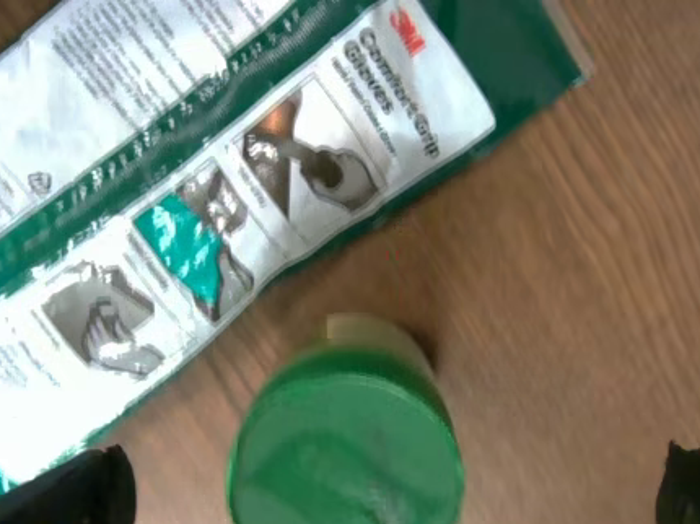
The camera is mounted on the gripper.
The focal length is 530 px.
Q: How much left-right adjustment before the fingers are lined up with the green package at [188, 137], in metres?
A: 0.072 m to the left
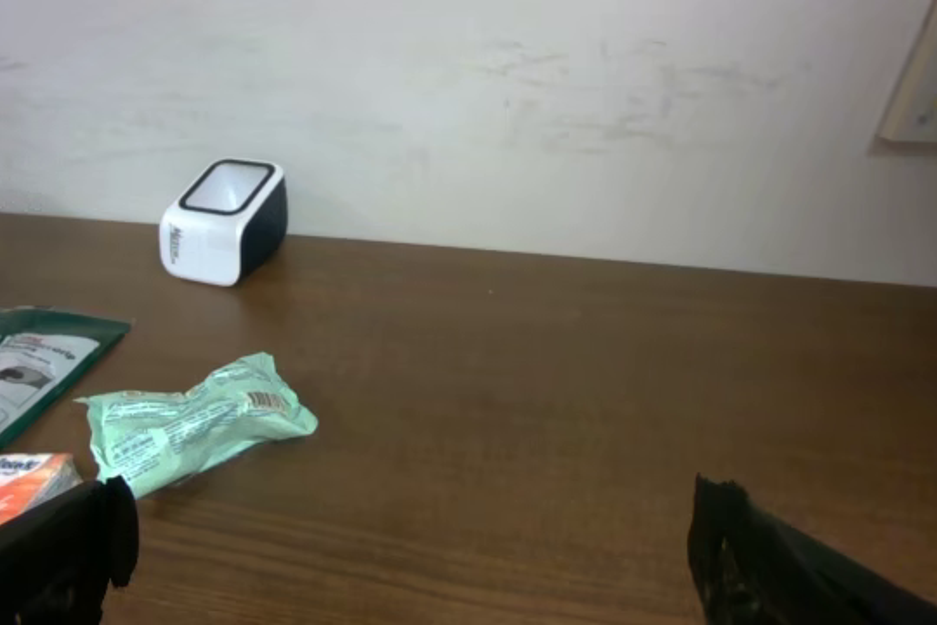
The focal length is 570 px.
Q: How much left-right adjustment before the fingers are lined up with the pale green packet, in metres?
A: 0.125 m to the left
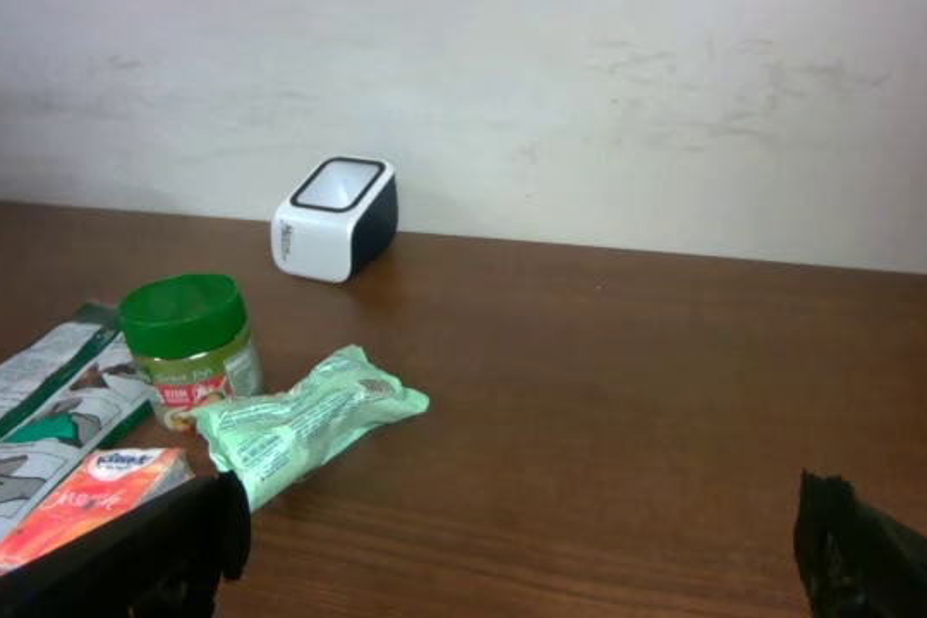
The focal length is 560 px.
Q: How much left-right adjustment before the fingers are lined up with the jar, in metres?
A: 0.187 m to the left
